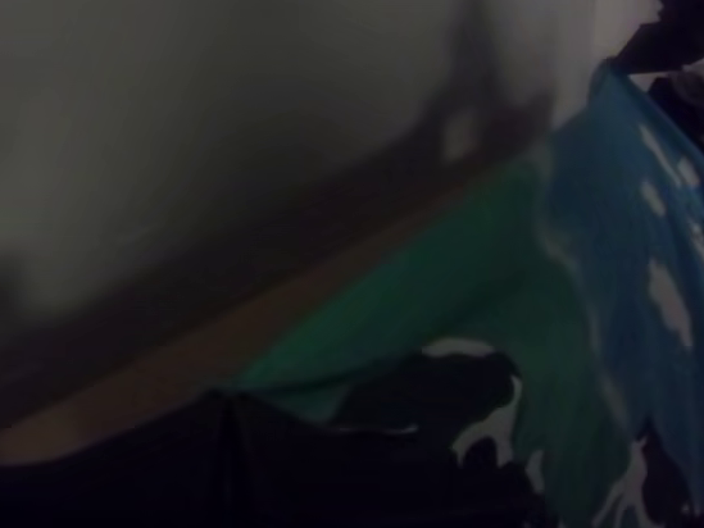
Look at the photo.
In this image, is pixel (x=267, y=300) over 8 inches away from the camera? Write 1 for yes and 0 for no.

1

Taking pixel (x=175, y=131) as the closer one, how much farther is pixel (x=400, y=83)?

6.0 inches

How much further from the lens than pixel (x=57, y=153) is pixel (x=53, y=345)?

1.8 inches

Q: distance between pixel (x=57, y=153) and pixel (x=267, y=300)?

7.5 inches

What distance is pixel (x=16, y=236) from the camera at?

10.3 inches

